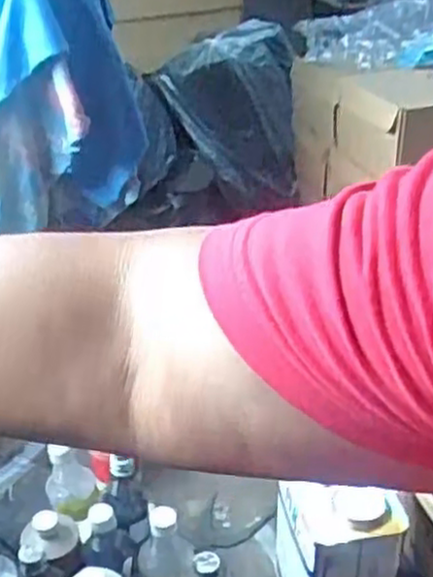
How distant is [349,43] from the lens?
3.921ft

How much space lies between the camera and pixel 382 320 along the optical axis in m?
0.227

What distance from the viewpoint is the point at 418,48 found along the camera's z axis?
1155mm

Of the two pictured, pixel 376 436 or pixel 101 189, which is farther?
pixel 101 189

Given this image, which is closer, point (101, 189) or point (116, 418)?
point (116, 418)

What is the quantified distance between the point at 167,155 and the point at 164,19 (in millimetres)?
319

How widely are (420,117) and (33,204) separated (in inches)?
19.94

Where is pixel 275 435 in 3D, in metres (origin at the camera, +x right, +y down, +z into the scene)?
(0.021, 0.054, 0.266)

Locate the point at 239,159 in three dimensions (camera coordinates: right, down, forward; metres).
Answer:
(0.049, -0.286, 1.751)

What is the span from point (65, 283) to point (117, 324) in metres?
0.026

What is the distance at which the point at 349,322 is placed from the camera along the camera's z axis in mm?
234

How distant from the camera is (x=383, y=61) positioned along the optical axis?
3.706ft

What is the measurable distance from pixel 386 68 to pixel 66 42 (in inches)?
18.40

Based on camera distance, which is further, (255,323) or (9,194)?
(9,194)

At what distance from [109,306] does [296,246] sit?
8.0 cm

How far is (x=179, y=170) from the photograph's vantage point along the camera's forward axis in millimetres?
1671

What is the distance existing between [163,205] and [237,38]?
1.460 ft

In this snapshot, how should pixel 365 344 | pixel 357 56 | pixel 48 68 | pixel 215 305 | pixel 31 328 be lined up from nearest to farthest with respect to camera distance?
pixel 365 344, pixel 215 305, pixel 31 328, pixel 48 68, pixel 357 56

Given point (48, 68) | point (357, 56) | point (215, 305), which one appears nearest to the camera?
point (215, 305)

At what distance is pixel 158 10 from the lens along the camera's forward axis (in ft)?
5.692

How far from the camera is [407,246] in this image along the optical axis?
22.7cm

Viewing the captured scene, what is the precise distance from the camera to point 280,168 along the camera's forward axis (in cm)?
175.4

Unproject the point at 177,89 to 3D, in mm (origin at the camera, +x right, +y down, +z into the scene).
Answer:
(-91, -438, 1746)
